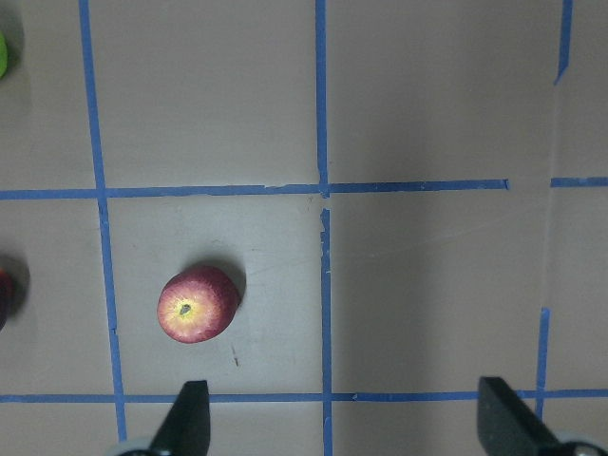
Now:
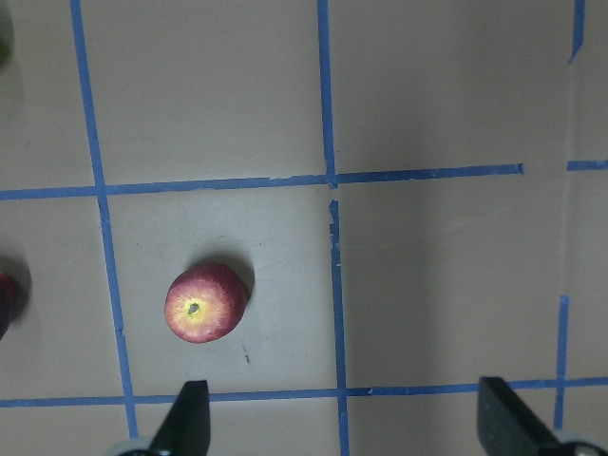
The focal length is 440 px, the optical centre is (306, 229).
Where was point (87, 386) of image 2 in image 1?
[80, 383]
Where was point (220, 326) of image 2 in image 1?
[210, 327]
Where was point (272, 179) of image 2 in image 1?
[266, 186]
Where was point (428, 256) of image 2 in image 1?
[415, 265]
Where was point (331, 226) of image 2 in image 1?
[322, 234]
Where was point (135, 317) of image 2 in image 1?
[129, 317]
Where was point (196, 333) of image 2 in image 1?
[186, 334]
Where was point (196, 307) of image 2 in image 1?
[187, 308]
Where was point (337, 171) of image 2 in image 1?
[330, 181]
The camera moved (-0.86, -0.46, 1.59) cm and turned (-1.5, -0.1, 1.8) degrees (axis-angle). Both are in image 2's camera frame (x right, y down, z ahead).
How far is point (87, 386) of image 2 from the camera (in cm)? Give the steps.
Match in image 1: (80, 383)
Lens distortion: small
Corrected for the turn = (80, 383) rotated by (1.5, 0.1, -1.8) degrees = (88, 377)
Parallax in y = 377 - 386 = -9 px, too small to triangulate
Depth ≈ 50.0 cm
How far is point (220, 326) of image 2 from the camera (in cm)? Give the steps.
Match in image 1: (210, 327)
Lens distortion: small
Corrected for the turn = (210, 327) rotated by (1.5, 0.1, -1.8) degrees = (214, 318)
Parallax in y = 318 - 326 = -8 px, too small to triangulate
Depth ≈ 41.6 cm
